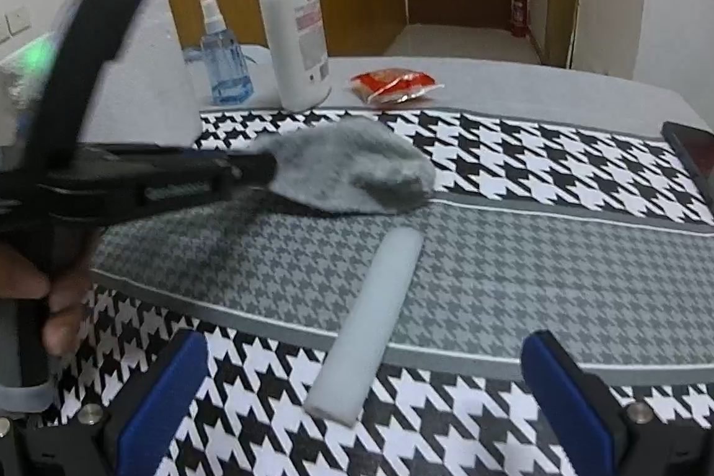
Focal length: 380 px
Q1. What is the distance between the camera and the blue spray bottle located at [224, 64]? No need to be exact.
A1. 15 inches

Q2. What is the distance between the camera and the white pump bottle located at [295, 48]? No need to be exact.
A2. 13 inches

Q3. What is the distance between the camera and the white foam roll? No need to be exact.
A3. 7 inches

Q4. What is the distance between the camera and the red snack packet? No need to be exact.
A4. 13 inches

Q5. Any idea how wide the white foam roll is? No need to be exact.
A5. 1 inch

